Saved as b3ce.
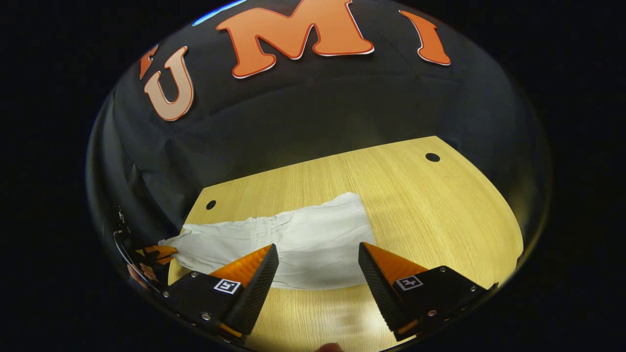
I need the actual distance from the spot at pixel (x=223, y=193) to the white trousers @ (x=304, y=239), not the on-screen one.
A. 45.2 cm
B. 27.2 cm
A
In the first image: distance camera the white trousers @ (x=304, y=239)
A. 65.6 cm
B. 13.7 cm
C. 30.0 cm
C
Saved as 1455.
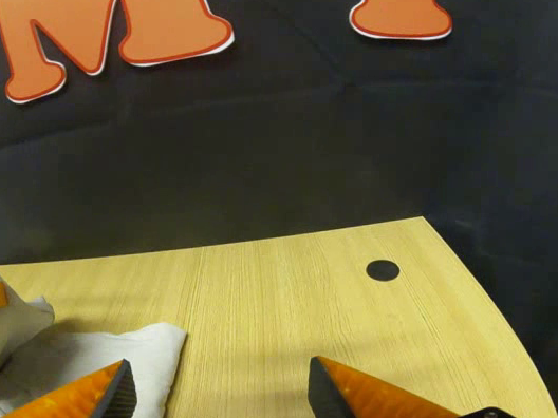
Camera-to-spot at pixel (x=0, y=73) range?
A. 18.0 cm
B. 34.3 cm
B
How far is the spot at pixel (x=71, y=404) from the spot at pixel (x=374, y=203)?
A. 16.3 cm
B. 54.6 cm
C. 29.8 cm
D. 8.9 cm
B
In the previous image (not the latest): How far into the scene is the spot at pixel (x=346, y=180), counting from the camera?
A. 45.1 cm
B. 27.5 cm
A
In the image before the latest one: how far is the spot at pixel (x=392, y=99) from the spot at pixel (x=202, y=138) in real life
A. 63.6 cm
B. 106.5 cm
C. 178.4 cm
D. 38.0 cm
A
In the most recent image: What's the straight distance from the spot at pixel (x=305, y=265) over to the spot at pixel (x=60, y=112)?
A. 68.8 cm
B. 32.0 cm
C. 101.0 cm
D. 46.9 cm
D
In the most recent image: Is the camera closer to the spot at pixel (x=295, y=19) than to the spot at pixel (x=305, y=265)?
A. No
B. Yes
B
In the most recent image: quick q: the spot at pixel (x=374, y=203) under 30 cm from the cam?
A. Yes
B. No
B
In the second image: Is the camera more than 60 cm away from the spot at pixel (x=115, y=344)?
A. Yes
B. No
B
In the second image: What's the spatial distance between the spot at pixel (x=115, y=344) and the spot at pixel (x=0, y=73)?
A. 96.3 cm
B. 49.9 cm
B
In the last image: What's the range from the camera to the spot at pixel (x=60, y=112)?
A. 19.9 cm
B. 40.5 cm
B
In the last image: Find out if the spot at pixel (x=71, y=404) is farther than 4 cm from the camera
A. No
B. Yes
B
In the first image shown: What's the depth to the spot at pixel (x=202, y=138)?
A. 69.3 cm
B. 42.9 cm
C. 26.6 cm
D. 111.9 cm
B
